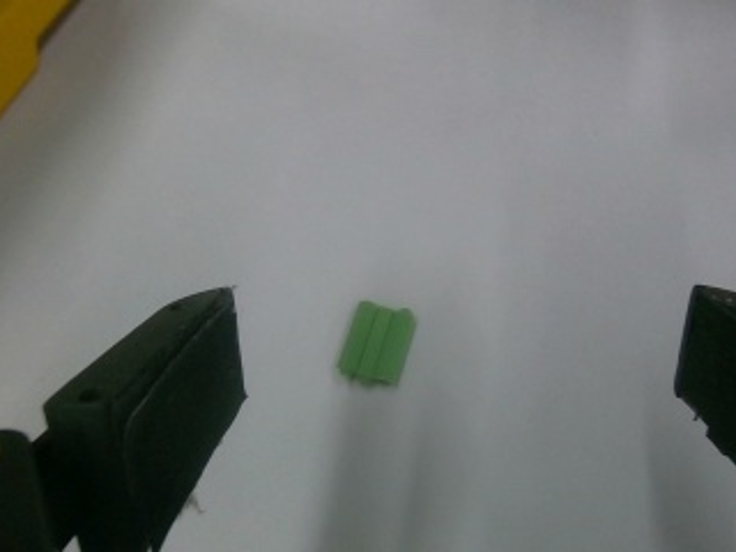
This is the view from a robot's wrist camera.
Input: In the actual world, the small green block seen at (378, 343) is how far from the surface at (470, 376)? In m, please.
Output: That's roughly 0.031 meters.
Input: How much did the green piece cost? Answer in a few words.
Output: Can't tell from the photo.
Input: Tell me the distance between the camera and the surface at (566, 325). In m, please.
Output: About 0.161 meters.
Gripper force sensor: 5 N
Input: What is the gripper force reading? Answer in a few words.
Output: 5 N
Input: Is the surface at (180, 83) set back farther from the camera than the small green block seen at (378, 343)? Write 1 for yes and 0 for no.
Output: 1
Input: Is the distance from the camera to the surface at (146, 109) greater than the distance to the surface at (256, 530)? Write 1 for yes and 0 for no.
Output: 1
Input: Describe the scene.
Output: A small green ridged piece lies on a plain pale grey surface. Two dark gripper fingers reach in from the left and right sides. Part of something yellow shows in the top left corner.
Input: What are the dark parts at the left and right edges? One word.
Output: Gripper
